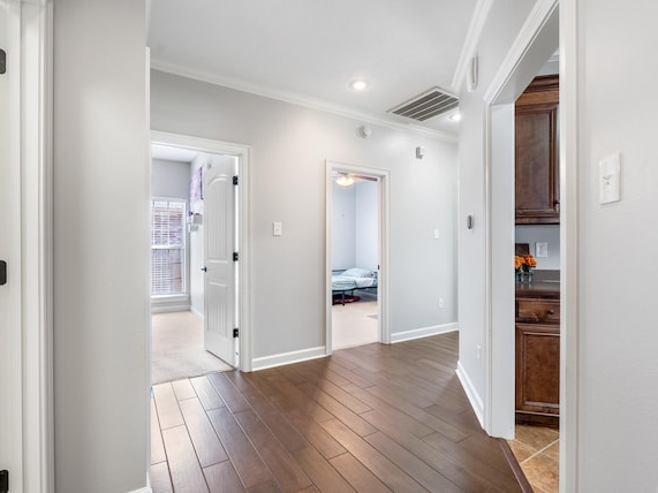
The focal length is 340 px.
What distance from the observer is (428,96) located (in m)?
3.37

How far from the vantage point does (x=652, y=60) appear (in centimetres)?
76

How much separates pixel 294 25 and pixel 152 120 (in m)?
1.33

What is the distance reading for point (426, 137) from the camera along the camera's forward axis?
172 inches

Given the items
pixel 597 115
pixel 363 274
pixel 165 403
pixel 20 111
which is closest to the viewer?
pixel 597 115

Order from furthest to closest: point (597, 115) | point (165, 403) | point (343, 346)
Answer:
point (343, 346), point (165, 403), point (597, 115)

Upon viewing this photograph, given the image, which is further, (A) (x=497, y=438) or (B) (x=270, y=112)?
(B) (x=270, y=112)

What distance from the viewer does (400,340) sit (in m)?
4.08

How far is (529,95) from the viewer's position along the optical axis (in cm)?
244

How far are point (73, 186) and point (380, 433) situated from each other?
2097mm

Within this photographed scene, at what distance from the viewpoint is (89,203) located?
54.1 inches

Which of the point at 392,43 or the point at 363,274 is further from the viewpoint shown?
the point at 363,274

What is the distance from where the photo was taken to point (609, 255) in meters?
0.91

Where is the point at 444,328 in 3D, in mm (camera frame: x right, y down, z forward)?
(1521, 1096, 4514)

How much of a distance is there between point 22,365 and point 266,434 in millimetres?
1345

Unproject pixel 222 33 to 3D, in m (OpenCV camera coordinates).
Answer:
(-0.76, -1.52, 2.38)

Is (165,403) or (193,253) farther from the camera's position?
(193,253)

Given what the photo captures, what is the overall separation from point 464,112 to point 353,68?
1.01m

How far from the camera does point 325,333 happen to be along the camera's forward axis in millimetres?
3508

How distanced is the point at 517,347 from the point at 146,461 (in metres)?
2.16

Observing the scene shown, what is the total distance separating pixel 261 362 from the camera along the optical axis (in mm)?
3114

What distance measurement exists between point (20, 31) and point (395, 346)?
3839mm

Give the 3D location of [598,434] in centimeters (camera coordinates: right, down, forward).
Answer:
(74, 52, 96)
